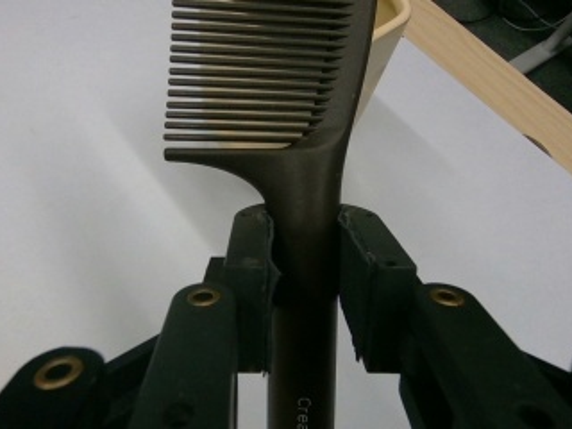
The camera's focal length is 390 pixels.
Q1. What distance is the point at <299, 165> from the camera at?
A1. 3.2in

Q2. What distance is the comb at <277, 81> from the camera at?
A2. 3.2in

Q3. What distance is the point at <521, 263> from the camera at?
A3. 10.3in

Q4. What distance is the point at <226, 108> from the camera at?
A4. 3.3in

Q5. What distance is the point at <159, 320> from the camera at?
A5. 8.1in

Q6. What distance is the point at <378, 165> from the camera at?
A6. 10.9in

